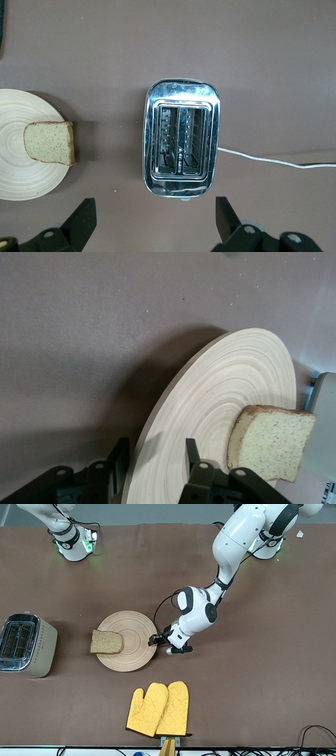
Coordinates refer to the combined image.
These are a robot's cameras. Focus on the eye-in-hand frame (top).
Query: Based on this photo, what's the distance between the toast @ 50,143 and the toaster @ 182,139?
A. 14 inches
B. 8 inches
Result: A
Query: Based on this photo, what's the distance between the surface at 228,59 and the plate @ 16,173?
A. 27 inches
B. 16 inches
C. 75 inches
D. 45 inches
Result: A
Query: Based on this photo, what's the distance between the surface at 62,126 and the surface at 147,224?
A. 32 inches
B. 15 inches
Result: B
Query: Based on this photo, what's the distance between the surface at 12,24 and the surface at 22,69?
A. 2 inches
B. 4 inches
C. 9 inches
Result: B
Query: Based on this photo, what's the distance between the surface at 235,49 and the surface at 155,230?
A. 46 inches
B. 23 inches
C. 33 inches
D. 17 inches
Result: B
